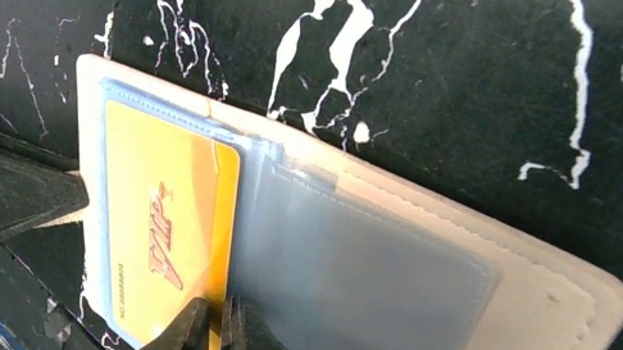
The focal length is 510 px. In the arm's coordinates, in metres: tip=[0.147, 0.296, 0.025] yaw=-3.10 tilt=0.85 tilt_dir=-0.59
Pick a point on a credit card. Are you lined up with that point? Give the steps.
Credit card: at (159, 244)
Spot straight below the gripper: (219, 303)
Gap right in the picture ≈ -0.026 m
Gap up in the picture ≈ 0.011 m
Picture right, in the arm's axes = (cos(yaw), sin(yaw)) = (cos(-3.10), sin(-3.10)) = (-0.999, -0.042)
Picture up, in the arm's axes = (-sin(yaw), cos(yaw)) = (0.042, -0.999)
Move = gap right × picture right + gap up × picture up = -0.026 × (-0.999, -0.042) + 0.011 × (0.042, -0.999) = (0.026, -0.010) m
New position = tip + move = (0.147, 0.296) + (0.026, -0.010) = (0.173, 0.286) m
Distance to move = √(0.026² + (-0.010)²) = 0.028 m
Lined up (within 0.02 m)? 0.028 ≥ 0.02, so no
